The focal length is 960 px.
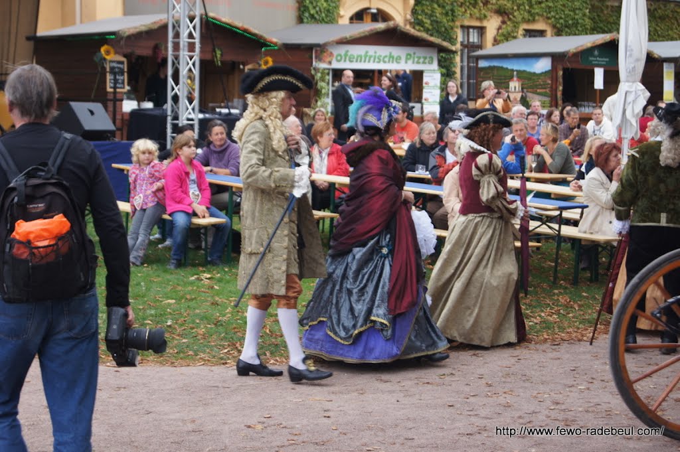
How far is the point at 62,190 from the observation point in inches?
137

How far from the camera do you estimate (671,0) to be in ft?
48.2

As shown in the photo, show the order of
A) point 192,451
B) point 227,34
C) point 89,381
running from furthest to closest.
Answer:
point 227,34 → point 192,451 → point 89,381

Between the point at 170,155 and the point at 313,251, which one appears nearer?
the point at 313,251

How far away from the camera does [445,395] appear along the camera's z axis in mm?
5641

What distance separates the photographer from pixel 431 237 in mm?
6891

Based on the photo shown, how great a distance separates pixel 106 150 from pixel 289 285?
327 inches

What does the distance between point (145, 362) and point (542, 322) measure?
3.40m

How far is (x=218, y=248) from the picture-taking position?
33.2 ft

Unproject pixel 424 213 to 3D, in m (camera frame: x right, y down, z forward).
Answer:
(0.61, -0.09, 6.98)

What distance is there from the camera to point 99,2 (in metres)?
20.8

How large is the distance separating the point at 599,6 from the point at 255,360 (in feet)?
92.1

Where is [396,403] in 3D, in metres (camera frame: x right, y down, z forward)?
(0.32, 1.01, 5.45)

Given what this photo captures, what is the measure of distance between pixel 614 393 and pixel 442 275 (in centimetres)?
190

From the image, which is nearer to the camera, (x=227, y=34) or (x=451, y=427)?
(x=451, y=427)

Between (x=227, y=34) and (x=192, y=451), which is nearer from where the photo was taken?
(x=192, y=451)

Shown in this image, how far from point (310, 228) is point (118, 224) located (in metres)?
2.51

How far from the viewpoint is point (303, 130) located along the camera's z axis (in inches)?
547

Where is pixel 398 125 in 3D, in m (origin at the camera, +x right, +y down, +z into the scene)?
(0.93, -1.62, 15.42)

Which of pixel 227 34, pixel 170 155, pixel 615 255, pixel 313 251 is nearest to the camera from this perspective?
pixel 313 251

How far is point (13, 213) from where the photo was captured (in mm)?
3402

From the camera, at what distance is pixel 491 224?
7152 mm

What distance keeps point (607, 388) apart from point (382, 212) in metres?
1.82
